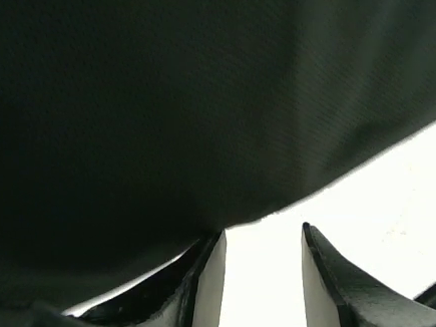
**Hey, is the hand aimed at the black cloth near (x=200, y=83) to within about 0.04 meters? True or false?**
False.

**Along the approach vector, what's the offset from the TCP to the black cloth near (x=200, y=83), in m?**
0.009 meters.

